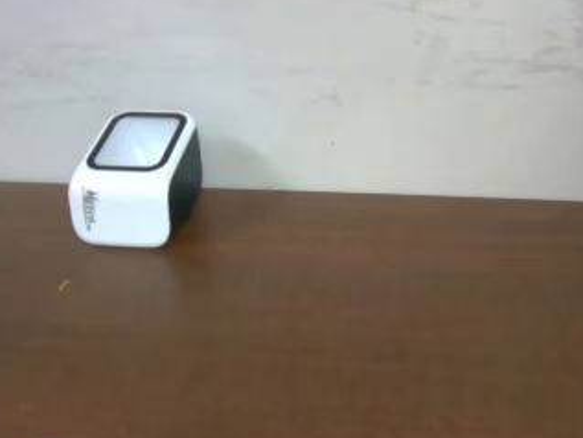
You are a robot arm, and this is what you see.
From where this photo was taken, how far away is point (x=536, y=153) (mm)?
582
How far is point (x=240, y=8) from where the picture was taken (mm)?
588
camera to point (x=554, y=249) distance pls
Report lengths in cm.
50.5
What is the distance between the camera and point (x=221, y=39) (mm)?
604
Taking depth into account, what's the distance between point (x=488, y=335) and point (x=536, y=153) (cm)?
25.7
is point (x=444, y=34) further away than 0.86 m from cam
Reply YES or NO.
NO.
